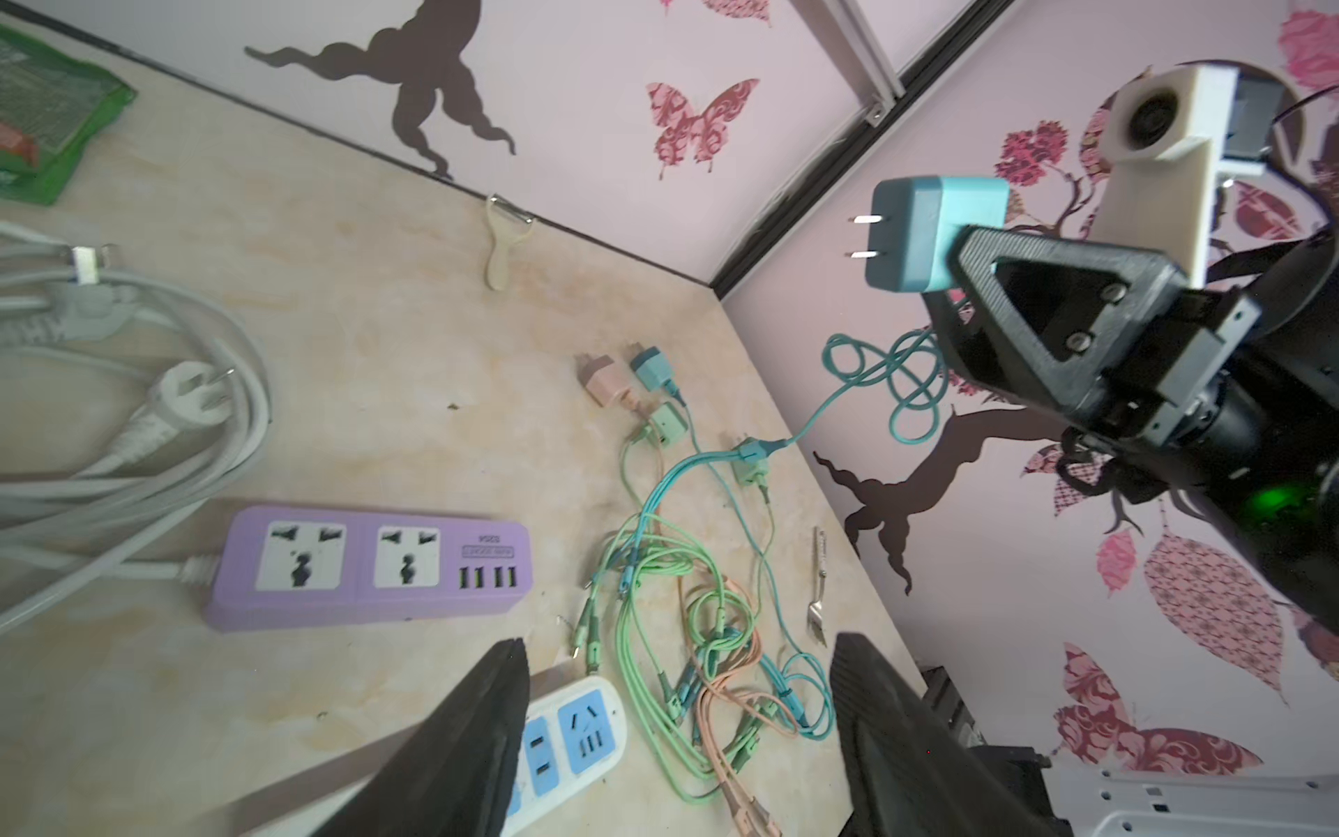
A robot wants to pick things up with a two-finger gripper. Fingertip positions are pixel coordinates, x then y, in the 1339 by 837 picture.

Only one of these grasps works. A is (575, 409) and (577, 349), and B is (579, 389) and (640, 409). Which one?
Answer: B

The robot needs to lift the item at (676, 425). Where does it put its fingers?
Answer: [[649, 406], [681, 446]]

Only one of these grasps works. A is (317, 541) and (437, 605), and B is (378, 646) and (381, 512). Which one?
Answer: B

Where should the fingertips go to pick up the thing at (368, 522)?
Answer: [[382, 653], [402, 508]]

